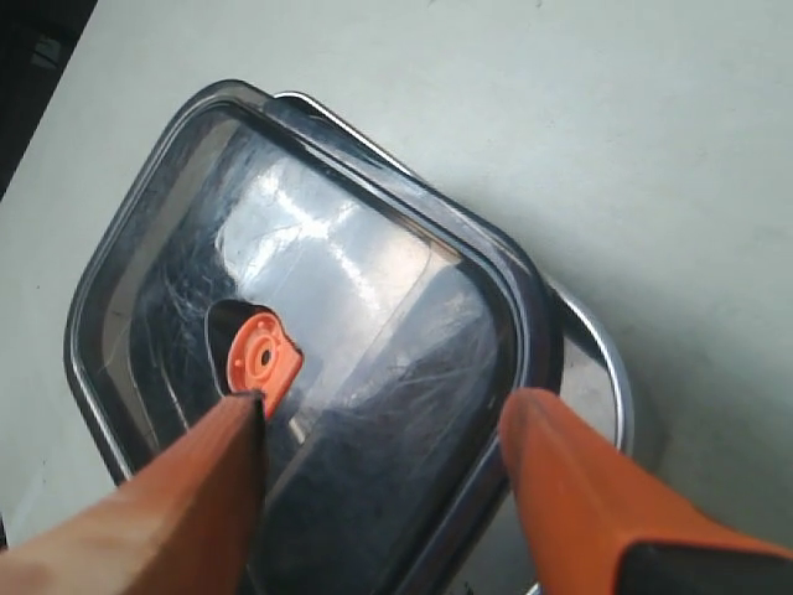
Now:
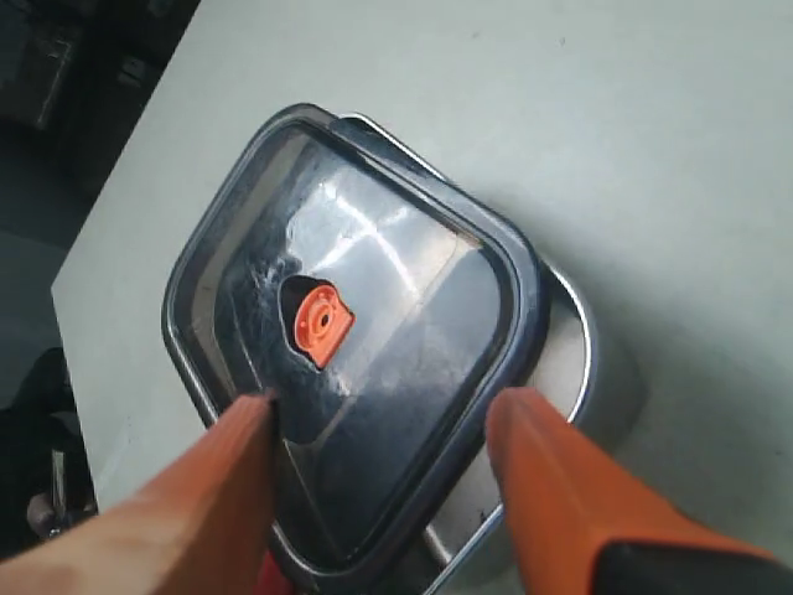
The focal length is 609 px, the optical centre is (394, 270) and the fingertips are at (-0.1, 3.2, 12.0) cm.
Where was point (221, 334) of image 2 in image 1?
[137, 372]
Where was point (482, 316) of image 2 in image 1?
[472, 348]
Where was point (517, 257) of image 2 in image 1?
[511, 274]
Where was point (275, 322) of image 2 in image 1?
[202, 361]
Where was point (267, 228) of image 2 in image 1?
[189, 238]
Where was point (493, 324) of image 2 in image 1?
[489, 360]
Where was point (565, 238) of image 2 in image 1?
[556, 246]
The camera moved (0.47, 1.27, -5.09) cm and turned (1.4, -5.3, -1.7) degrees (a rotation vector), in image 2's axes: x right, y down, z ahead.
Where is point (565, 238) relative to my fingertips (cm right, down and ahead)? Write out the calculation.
In image 1: (556, 246)
Lens distortion: small
Corrected for the turn = (556, 246) rotated by (-1.4, 5.3, 1.7) degrees = (618, 266)
Disparity in x = 618 - 565 = 53 px
Pixels from centre = 618 - 394 = 224 px
Depth = (focal length * move right - pixels from centre * move ahead) / disparity = (609 * 0.47 - 224 * (-5.09)) / 53 = (286.23 - (-1140.16)) / 53 = 1426.39 / 53 = 26.9 cm
Right of the camera = (x - centre x) * depth / focal length = (565 - 394) * 26.9 / 609 = 7.6 cm
Down from the camera = (y - centre y) * depth / focal length = (238 - 270) * 26.9 / 609 = -1.4 cm
Offset = (right, down, depth) - fingertips = (7.6, -1.4, 26.9) - (-0.1, 3.2, 12.0) = (7.7, -4.6, 14.9) cm
Between the fingers? no
